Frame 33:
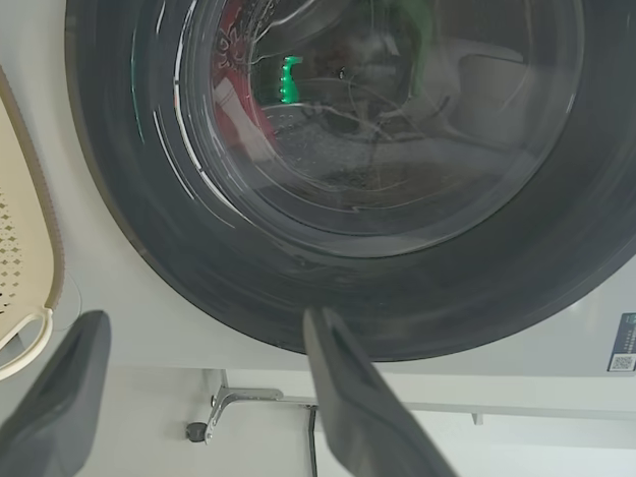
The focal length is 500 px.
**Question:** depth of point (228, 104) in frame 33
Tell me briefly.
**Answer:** It's 364 millimeters away.

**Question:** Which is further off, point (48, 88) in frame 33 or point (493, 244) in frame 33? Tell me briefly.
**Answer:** Point (493, 244) in frame 33, by depth.

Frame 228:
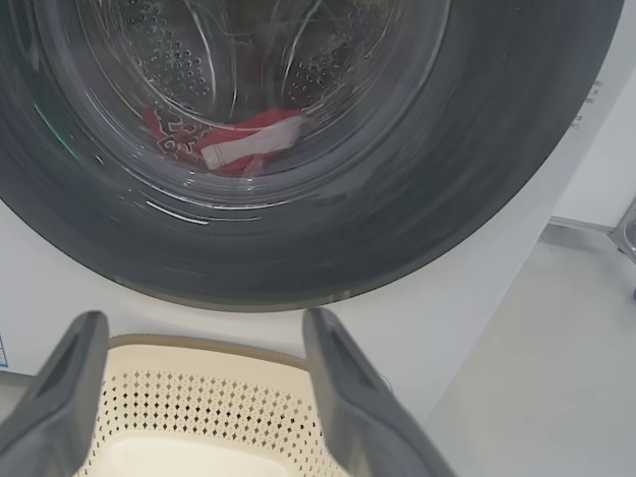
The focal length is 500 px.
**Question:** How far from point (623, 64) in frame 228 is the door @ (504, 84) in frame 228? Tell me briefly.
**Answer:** Around 89 millimeters, point to point.

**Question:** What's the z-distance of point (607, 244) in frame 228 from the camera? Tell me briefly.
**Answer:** The depth is 1080 millimeters.

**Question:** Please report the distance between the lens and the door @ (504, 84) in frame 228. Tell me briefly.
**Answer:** That's 301 millimeters.

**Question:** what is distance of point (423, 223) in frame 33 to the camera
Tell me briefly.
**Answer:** Looks like 401 millimeters.

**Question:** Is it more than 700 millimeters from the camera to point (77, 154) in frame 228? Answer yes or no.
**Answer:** no

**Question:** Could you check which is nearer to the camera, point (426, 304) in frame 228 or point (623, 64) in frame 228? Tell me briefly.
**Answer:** It looks like point (623, 64) in frame 228 is nearer.

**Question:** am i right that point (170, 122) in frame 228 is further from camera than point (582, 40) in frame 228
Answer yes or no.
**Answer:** yes

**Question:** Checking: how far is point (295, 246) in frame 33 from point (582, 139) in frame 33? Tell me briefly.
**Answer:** Around 201 millimeters.

